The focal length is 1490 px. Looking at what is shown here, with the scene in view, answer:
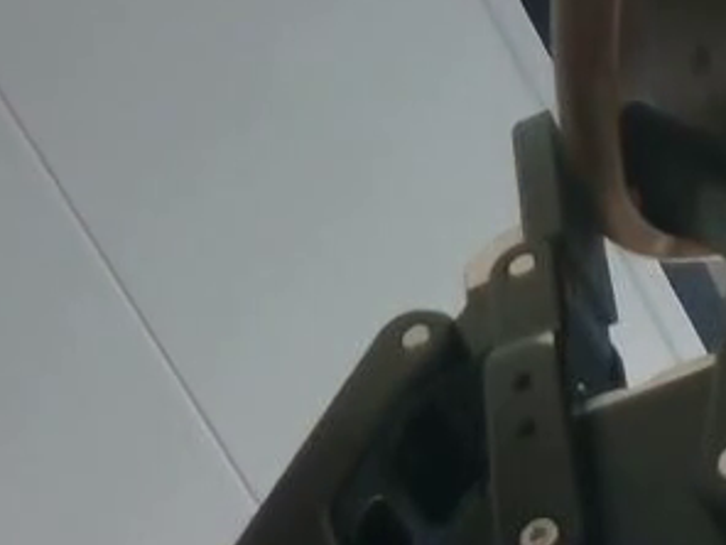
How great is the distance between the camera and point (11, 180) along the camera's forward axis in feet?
3.809

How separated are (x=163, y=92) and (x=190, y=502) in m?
0.331

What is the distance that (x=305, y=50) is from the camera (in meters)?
1.188

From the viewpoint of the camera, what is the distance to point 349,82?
3.935ft

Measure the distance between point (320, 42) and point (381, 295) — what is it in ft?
0.689

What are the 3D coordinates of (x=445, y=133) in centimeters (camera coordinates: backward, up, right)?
(-122.2, 11.3, 6.7)

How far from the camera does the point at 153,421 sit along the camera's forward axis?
1.208m

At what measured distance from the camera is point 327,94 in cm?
119.7

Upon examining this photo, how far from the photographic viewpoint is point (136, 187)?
1179mm

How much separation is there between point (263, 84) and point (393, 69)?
10.5 cm

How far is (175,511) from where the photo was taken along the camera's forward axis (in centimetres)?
122.1

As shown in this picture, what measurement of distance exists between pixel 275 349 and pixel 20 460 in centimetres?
22.0

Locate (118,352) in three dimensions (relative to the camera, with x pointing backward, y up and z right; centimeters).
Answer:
(-119.6, -6.4, -19.4)

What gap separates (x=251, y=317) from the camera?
1.214 meters

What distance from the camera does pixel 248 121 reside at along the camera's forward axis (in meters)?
1.188

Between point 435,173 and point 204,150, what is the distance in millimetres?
188

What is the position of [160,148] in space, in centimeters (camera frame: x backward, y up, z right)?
(-117.8, 9.6, -15.7)

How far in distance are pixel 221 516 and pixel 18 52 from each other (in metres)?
0.401
